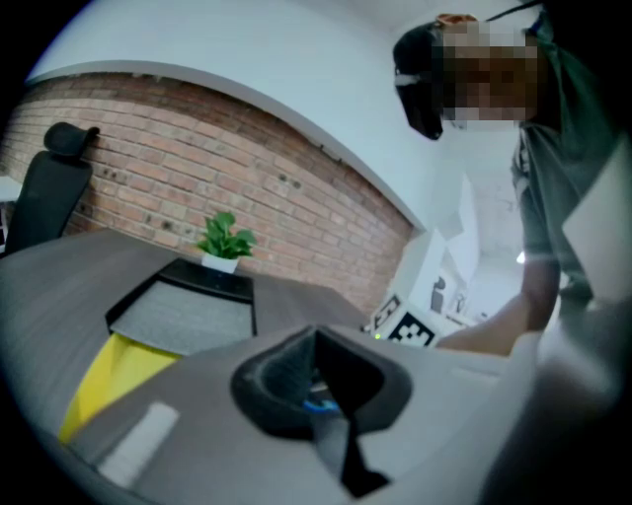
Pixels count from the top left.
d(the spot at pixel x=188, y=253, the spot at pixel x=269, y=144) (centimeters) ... 54.8
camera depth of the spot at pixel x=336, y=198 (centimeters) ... 74.3
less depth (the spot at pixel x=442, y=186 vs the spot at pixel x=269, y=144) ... spot at pixel x=269, y=144
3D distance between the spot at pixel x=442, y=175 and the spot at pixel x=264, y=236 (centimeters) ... 148.6
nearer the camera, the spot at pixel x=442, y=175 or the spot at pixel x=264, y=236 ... spot at pixel x=264, y=236
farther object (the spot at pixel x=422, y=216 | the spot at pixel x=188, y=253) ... spot at pixel x=422, y=216
